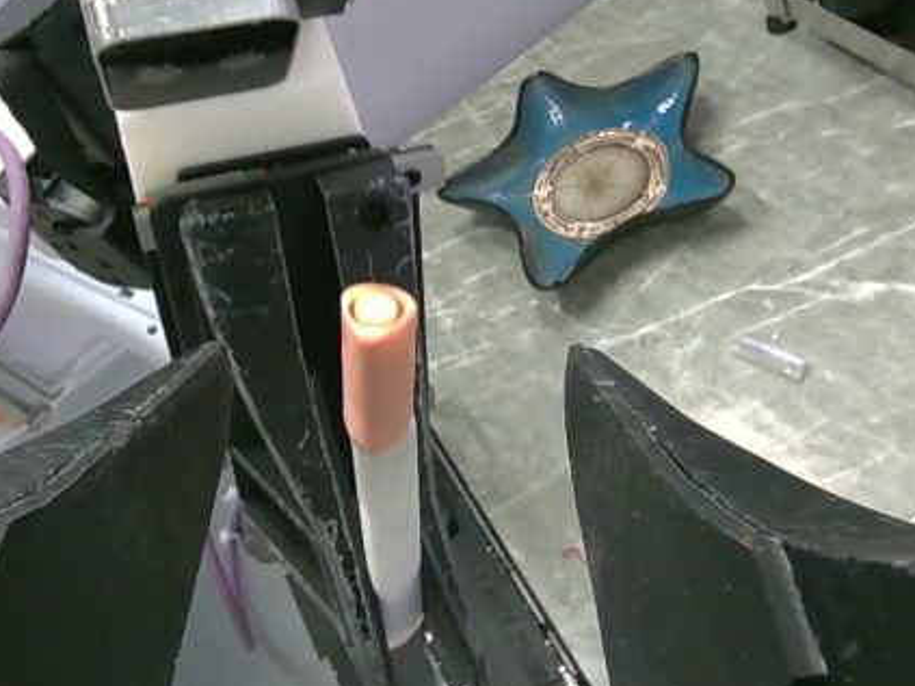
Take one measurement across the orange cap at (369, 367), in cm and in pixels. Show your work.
Physical span ≈ 1.2 cm
Endpoints: (342, 367), (416, 367)
Span in the image = 416 - 342 = 74 px
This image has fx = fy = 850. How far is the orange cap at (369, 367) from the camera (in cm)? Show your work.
Distance from the camera = focal length * physical span / span in the image = 850 * 1.2 / 74 = 13.8 cm
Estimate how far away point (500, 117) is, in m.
0.75
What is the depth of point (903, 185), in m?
0.53
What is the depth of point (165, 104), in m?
0.20
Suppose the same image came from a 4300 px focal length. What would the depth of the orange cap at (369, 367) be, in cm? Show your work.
Distance from the camera = focal length * physical span / span in the image = 4300 * 1.2 / 74 = 69.7 cm
